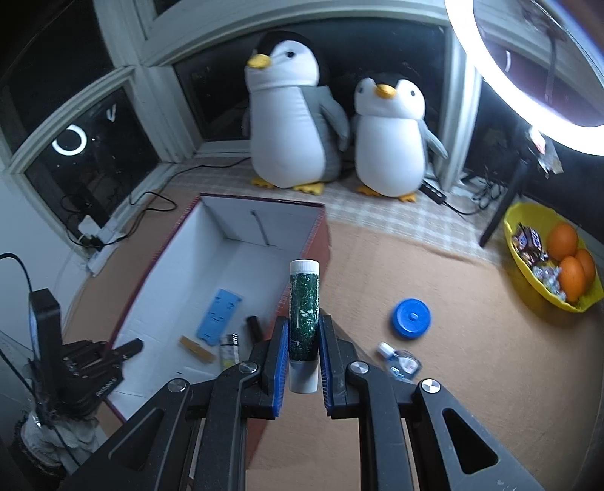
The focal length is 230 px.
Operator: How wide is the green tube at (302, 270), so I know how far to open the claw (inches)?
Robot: 0.5 inches
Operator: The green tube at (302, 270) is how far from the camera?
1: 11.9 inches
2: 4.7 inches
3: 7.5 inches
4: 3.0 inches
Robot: 2
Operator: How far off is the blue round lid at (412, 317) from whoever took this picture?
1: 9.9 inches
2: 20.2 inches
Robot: 1
